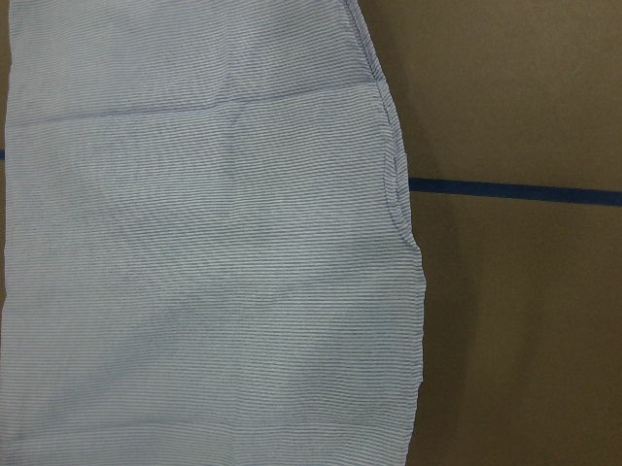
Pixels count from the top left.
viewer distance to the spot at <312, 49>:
35.1 cm
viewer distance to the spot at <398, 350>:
31.9 cm
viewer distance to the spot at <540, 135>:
31.3 cm
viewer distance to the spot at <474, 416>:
31.1 cm
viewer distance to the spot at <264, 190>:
35.0 cm
